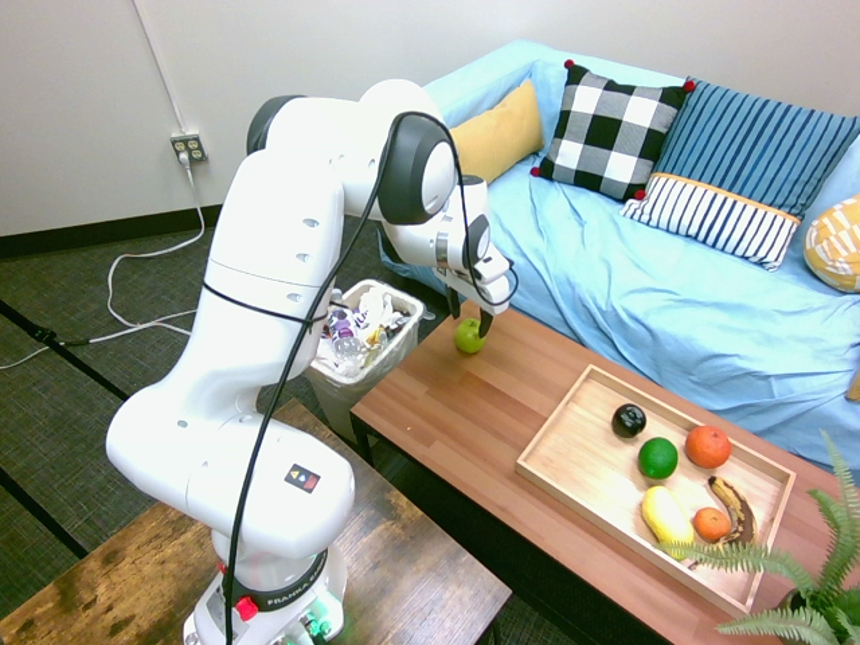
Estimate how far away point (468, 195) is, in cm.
91.1
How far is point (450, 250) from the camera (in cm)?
88.6
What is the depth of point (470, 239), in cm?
87.8
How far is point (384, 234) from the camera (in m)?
0.878
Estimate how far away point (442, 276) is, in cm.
112.5
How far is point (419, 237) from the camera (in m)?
0.895
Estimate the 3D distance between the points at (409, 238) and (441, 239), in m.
0.057
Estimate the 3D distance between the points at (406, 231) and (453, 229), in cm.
8.1
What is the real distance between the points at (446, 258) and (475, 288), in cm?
16.4
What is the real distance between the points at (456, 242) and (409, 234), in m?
0.083
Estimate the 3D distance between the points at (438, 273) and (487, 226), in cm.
24.8
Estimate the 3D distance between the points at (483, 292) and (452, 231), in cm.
18.6
